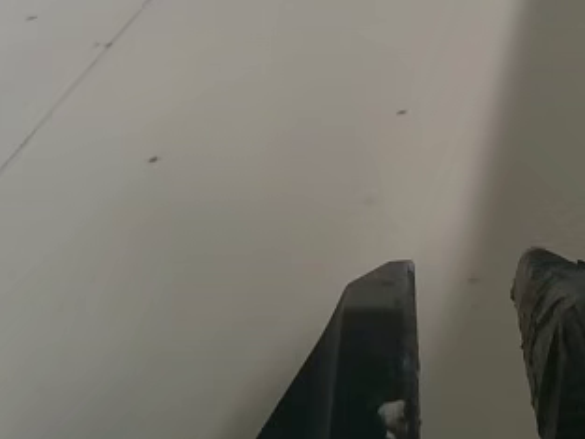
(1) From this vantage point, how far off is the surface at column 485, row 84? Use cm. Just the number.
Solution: 16.6
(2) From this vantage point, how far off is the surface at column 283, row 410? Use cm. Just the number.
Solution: 7.1
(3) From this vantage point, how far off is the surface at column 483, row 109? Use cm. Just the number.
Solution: 16.2
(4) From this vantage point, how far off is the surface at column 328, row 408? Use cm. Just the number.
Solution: 6.8
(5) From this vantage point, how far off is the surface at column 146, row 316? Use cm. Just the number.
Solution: 13.8
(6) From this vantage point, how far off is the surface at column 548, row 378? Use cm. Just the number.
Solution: 7.8
